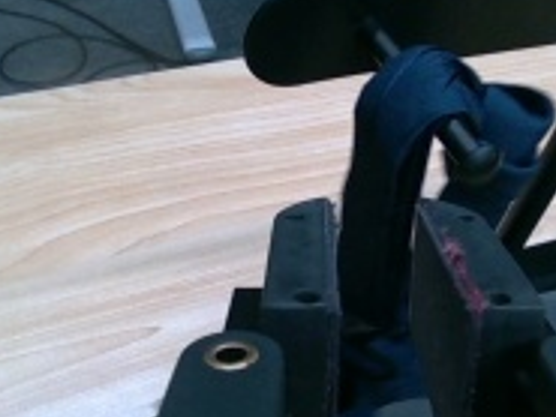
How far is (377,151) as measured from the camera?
0.10 metres

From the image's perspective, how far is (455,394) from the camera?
0.08 metres

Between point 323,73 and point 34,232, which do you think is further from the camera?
point 34,232

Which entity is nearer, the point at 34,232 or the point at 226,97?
the point at 34,232

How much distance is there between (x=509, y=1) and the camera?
0.452ft

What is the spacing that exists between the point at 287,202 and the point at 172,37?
1191 millimetres

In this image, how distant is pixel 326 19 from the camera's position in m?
0.12

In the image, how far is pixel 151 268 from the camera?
1.036 feet

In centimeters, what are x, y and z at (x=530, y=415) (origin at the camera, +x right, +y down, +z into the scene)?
(2.8, 2.3, 7.0)

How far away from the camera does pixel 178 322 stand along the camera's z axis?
298mm

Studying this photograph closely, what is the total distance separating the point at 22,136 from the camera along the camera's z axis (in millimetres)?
366

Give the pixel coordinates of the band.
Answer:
(395, 130)

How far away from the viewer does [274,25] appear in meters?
0.12

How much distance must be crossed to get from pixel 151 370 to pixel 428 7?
0.676ft

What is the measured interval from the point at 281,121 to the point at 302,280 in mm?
312

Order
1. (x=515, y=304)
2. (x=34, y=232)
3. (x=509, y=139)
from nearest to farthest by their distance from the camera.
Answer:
(x=515, y=304) < (x=509, y=139) < (x=34, y=232)

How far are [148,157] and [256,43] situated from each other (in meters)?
0.25

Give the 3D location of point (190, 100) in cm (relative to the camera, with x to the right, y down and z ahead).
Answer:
(-5.2, -6.5, 39.5)
